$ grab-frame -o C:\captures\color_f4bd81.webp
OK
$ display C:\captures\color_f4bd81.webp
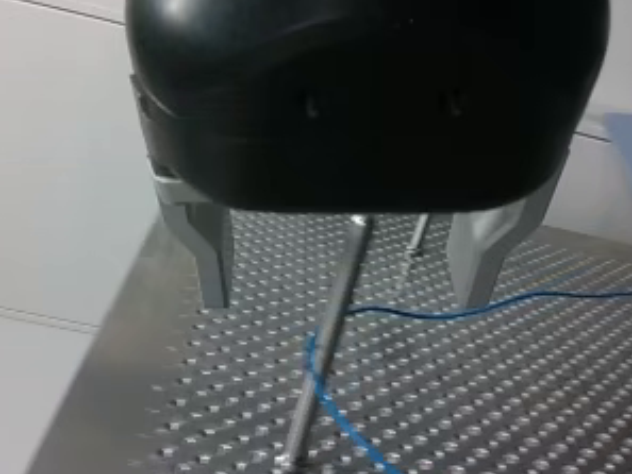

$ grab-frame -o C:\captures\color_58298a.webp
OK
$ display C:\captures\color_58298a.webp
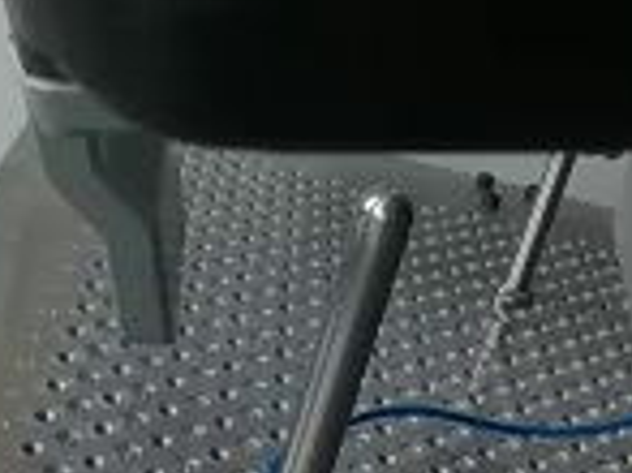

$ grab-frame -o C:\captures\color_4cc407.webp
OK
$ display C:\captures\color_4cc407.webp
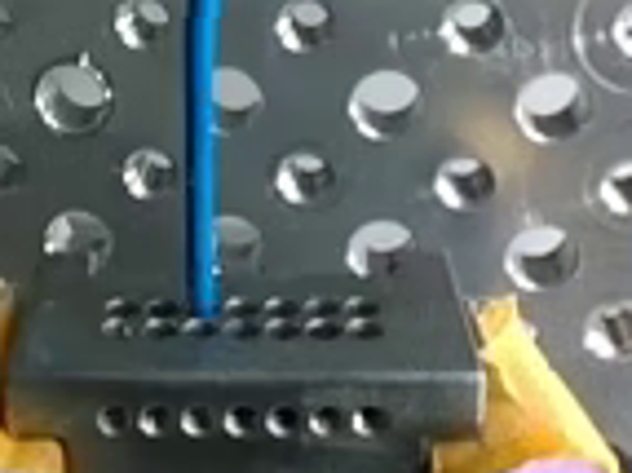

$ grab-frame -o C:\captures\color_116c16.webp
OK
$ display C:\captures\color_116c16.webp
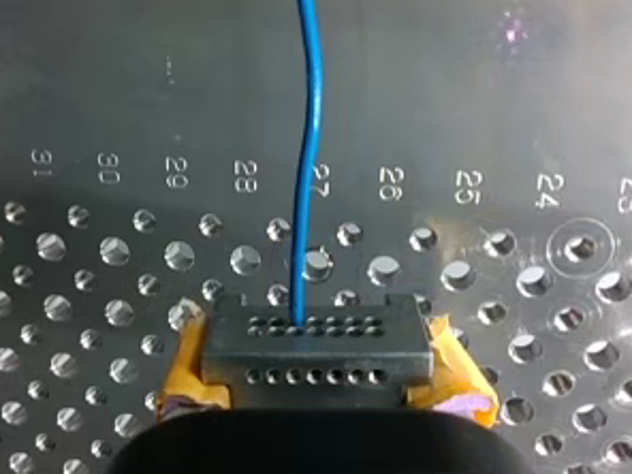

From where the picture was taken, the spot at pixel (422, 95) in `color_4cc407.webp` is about 16.4 centimetres away.
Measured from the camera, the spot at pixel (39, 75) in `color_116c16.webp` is 17.7 centimetres away.
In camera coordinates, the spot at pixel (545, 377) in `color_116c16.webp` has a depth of 18.3 centimetres.
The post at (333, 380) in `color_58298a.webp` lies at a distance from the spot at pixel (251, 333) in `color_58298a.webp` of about 25.3 centimetres.
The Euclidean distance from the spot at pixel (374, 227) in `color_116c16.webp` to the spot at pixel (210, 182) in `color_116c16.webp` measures 4.7 centimetres.
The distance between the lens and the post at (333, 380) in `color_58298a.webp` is 27.4 centimetres.
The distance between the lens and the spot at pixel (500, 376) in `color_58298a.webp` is 54.8 centimetres.
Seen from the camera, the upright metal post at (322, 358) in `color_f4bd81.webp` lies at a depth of 32.1 centimetres.
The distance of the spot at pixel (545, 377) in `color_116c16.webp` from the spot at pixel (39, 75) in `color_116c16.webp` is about 16.4 centimetres.
